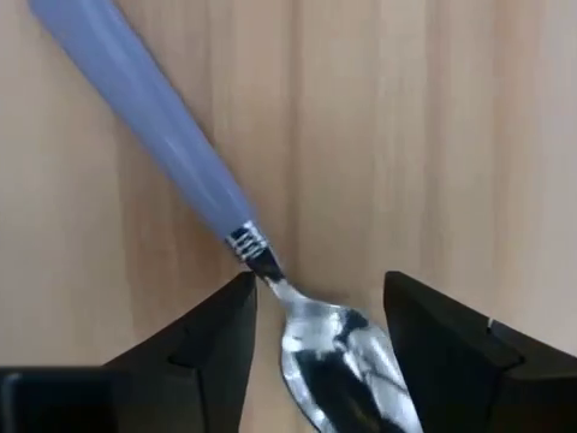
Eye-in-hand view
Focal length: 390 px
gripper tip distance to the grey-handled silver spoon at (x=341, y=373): 2.9 cm
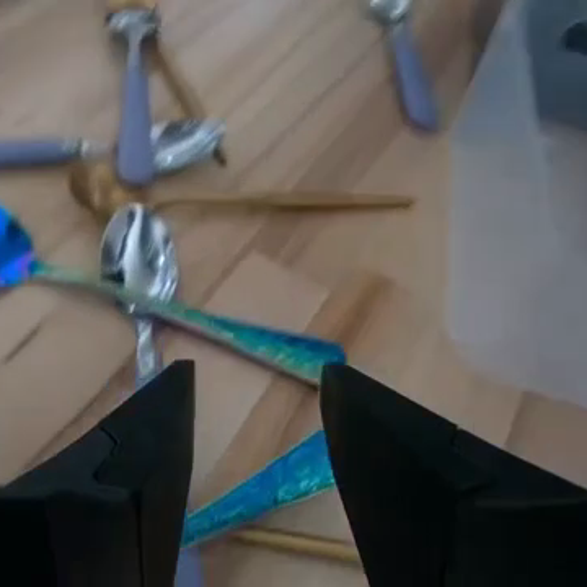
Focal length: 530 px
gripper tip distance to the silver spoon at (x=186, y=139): 18.8 cm
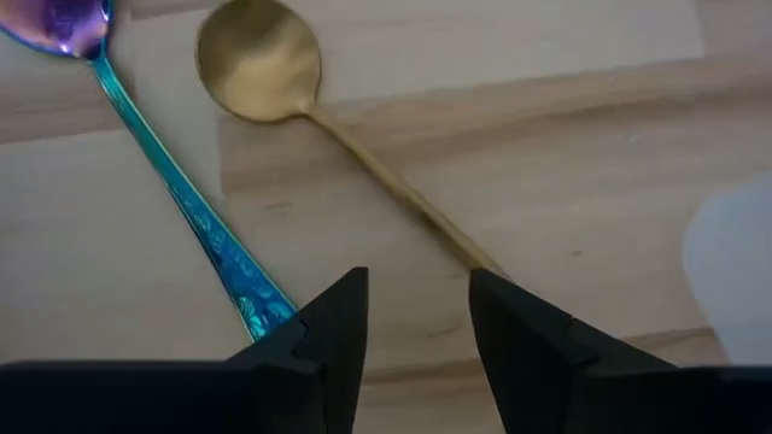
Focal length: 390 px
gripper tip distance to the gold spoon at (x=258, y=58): 9.6 cm
